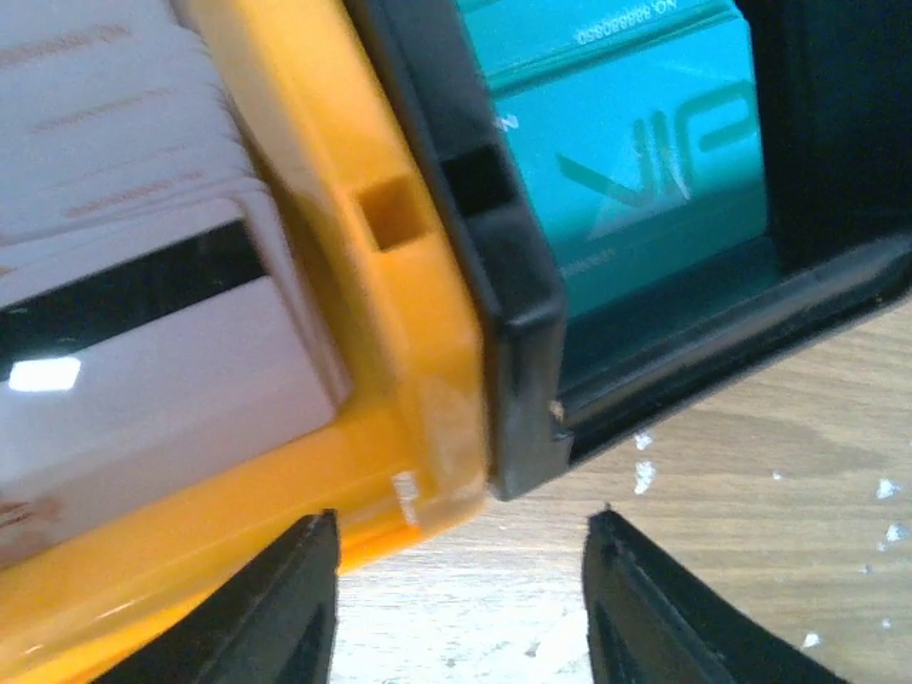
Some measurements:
Say whether the arm needs to shift left or right to align with the credit cards at (626,157).
Right
How far is the credit cards at (626,157) beyond where the jaws currently end, along the gripper axis?
64 millimetres
Am I supposed to move up or down in my camera frame to point at the credit cards at (626,157)?
Up
